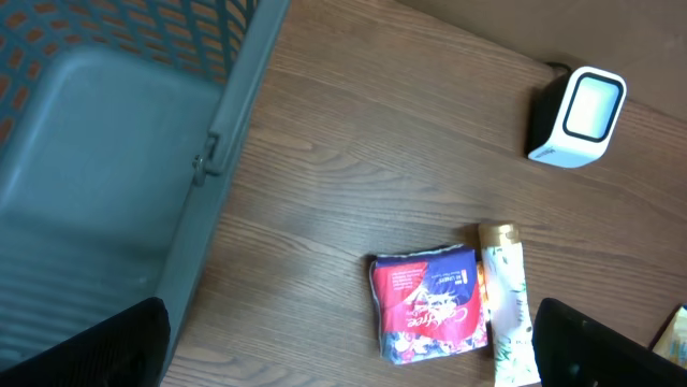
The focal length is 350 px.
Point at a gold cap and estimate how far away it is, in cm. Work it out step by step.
Pixel: (499, 234)
Edge pixels: (480, 236), (517, 232)
Span in pixels = sqrt((517 - 480)^2 + (236 - 232)^2) = 37 px
True span: about 4.6 cm
Distance from the camera = focal length * true span / span in pixels = 350 * 4.6 / 37 = 43.5 cm
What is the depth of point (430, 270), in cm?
41.9
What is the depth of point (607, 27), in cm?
46.4
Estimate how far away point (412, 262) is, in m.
0.42
